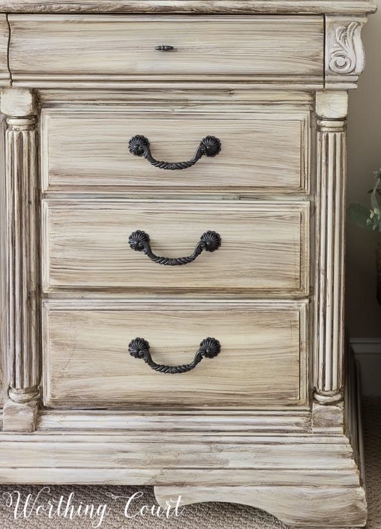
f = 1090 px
[INFO] larger of pair the ornate drawer handle near (200,246) and the carved scroll corner ornament near (347,49): the ornate drawer handle
[INFO] physical length of the fluted column near (329,249): 0.5 m
[INFO] the drawer near (181,33) depth (from camera): 1.5 m
